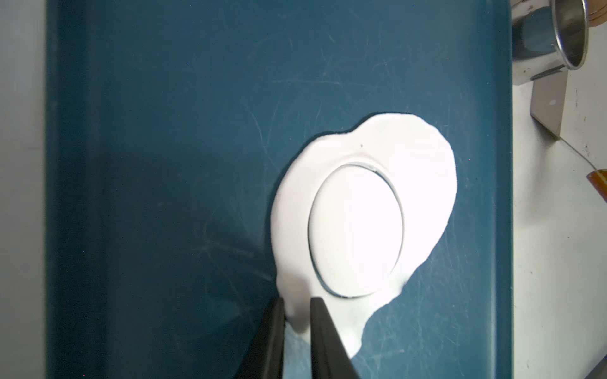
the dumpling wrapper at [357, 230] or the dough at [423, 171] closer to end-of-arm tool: the dumpling wrapper
